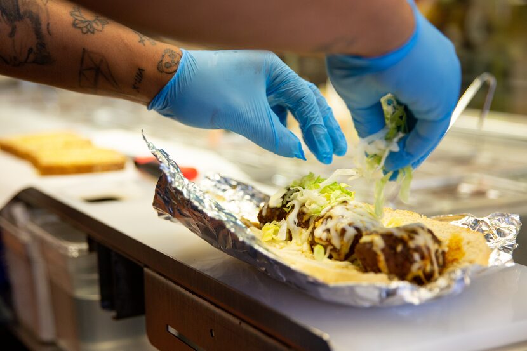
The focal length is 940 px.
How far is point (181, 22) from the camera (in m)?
0.616
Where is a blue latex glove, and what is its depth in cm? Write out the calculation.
Location: (251, 101)
Endpoints: (174, 77), (342, 134)
Apparent size = sqrt((342 - 174)**2 + (134 - 77)**2) = 177 px
Real size ~ 16.0 cm
Distance from the camera = focal length * real size / apparent size = 940 * 16.0 / 177 = 85.0 cm
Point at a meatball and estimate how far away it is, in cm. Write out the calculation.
Location: (402, 253)
Endpoints: (355, 247), (444, 258)
Apparent size = sqrt((444 - 355)**2 + (258 - 247)**2) = 90 px
Real size ~ 6.4 cm
Distance from the camera = focal length * real size / apparent size = 940 * 6.4 / 90 = 66.8 cm
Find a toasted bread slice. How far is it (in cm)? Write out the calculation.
Location: (78, 160)
Endpoints: (34, 162), (126, 159)
Apparent size = sqrt((126 - 34)**2 + (162 - 159)**2) = 92 px
Real size ~ 12.1 cm
Distance from the camera = focal length * real size / apparent size = 940 * 12.1 / 92 = 123.6 cm
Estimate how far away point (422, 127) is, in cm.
71.8
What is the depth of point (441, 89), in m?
0.693
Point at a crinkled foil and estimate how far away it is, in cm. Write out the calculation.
Location: (239, 242)
Endpoints: (155, 204), (513, 263)
Apparent size = sqrt((513 - 155)**2 + (263 - 204)**2) = 363 px
Real size ~ 28.0 cm
Distance from the camera = focal length * real size / apparent size = 940 * 28.0 / 363 = 72.5 cm
